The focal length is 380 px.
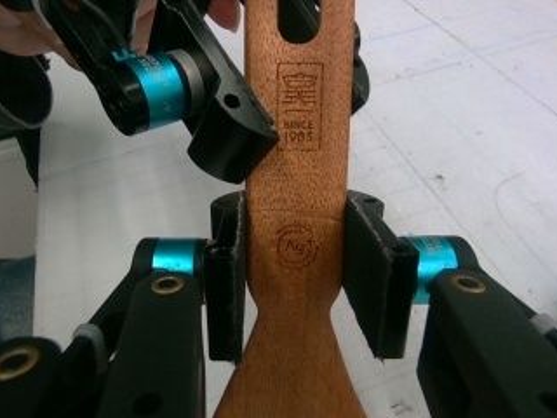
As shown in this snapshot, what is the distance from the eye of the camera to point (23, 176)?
1156 millimetres

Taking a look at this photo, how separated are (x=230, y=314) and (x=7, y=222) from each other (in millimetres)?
1257

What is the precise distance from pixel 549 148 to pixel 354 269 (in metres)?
0.258

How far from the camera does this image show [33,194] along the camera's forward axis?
111.4 centimetres

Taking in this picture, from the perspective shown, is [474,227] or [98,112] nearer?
[474,227]

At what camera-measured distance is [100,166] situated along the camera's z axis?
0.267 meters

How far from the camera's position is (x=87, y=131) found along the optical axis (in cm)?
29.2

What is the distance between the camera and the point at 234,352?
2.99 inches

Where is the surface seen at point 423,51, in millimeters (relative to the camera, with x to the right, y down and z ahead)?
(130, -142, 348)

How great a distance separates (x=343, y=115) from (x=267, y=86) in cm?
1.8

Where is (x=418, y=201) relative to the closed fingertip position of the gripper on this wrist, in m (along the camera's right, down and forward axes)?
(0.086, -0.011, 0.131)

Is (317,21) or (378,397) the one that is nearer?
(317,21)

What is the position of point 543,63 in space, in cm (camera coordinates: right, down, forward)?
(22.3, -12.3, 33.2)

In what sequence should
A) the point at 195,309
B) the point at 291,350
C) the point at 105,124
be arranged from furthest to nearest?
1. the point at 105,124
2. the point at 291,350
3. the point at 195,309

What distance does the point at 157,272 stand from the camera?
71mm

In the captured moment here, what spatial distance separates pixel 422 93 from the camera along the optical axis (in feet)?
1.020

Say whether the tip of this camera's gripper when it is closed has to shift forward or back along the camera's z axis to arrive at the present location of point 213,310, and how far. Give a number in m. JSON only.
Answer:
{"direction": "back", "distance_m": 0.039}

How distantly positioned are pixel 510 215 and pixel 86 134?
0.993ft

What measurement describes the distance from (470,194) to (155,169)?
8.26 inches

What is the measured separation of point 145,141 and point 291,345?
239mm

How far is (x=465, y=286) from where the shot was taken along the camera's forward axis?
0.227 ft

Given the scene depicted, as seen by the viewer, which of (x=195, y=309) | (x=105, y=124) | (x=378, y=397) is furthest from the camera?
(x=105, y=124)

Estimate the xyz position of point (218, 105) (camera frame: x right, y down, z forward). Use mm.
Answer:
(-12, -20, 74)

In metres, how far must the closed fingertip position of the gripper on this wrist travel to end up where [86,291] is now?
0.151

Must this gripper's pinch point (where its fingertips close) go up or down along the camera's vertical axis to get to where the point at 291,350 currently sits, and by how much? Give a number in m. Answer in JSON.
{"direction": "down", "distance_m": 0.025}

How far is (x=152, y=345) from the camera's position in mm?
52

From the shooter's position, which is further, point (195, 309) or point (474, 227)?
point (474, 227)
